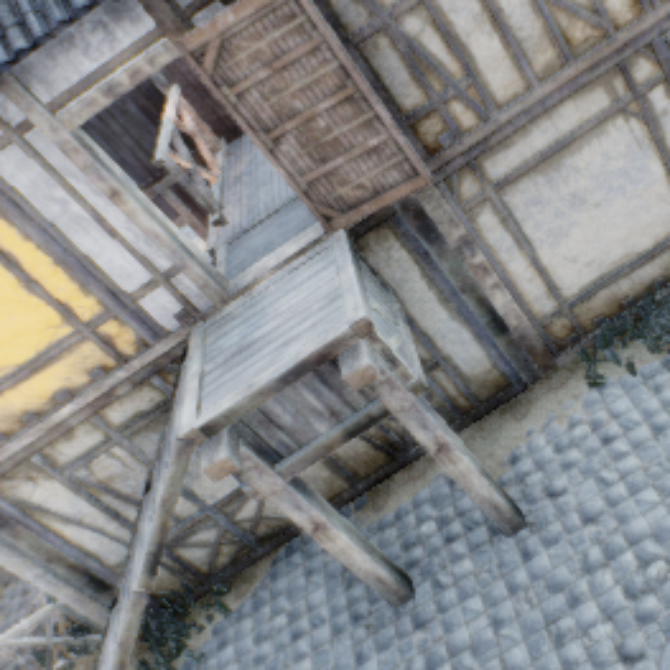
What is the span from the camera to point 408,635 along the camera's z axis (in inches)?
322

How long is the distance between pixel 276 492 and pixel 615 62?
5191 millimetres

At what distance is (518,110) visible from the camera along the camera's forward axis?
7.76 metres

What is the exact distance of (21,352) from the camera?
28.9 feet

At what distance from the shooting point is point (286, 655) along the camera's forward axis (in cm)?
910

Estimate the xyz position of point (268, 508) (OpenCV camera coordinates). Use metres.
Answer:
(-0.69, 2.06, 10.14)

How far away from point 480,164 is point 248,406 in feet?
10.9

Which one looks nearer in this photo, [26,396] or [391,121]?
[391,121]

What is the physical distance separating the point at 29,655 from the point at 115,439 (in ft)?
15.5

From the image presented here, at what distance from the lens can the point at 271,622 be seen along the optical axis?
31.6 ft

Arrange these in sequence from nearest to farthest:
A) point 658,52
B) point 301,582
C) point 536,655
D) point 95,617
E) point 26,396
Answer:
1. point 536,655
2. point 658,52
3. point 26,396
4. point 301,582
5. point 95,617

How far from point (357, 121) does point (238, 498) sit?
4807 millimetres

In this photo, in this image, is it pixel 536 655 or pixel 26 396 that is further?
pixel 26 396

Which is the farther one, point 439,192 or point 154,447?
point 154,447

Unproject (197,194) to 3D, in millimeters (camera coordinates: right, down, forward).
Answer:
(-1554, -1703, 10386)

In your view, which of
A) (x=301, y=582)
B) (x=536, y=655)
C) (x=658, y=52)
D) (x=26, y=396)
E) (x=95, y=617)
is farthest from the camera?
(x=95, y=617)

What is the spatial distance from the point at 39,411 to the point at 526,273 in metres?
5.26

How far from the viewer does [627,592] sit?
271 inches

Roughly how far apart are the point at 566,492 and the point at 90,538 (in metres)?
5.48

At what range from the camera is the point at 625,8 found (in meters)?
7.35

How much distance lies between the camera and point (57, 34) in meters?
6.73

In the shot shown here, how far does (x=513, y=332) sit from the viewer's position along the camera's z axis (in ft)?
30.1

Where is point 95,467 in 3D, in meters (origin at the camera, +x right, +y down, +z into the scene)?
(-2.46, 1.43, 9.58)
